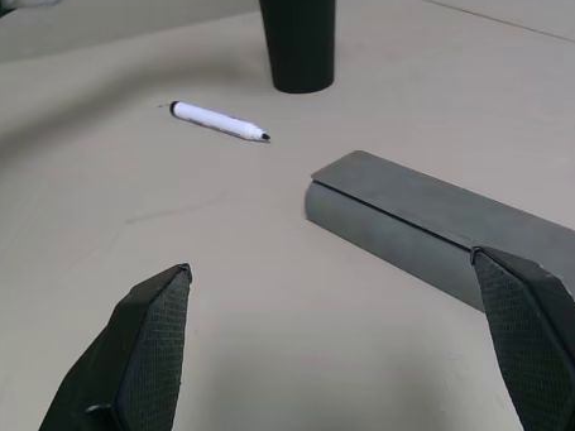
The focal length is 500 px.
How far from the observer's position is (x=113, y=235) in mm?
296

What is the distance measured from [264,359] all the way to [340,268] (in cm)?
6.7

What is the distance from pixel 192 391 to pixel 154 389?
12.0 cm

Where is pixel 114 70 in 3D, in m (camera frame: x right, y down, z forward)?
(-0.174, -0.146, 0.513)

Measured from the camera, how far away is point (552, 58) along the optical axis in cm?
45.7

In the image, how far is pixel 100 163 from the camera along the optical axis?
0.364m

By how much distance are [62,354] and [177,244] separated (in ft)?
0.281

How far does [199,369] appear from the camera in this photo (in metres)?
0.216

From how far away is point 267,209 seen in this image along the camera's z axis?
0.306 meters

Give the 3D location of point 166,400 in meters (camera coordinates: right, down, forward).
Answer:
(-0.025, 0.039, 0.102)

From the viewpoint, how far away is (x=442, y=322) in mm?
227

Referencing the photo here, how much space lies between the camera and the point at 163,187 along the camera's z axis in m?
0.333

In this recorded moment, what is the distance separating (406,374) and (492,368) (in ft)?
0.121

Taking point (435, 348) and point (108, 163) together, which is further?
point (108, 163)

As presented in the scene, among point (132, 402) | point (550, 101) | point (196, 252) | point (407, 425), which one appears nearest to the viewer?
point (132, 402)

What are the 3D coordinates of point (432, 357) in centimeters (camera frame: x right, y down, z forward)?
(6.3, 6.2, 21.2)

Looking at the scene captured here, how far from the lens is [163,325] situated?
0.107m

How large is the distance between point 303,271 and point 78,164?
20.1 centimetres

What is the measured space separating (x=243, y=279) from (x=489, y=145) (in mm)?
201

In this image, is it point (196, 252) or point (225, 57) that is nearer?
point (196, 252)

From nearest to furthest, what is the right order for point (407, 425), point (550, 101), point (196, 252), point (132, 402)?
1. point (132, 402)
2. point (407, 425)
3. point (196, 252)
4. point (550, 101)

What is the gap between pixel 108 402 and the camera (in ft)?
0.255

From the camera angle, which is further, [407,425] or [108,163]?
[108,163]
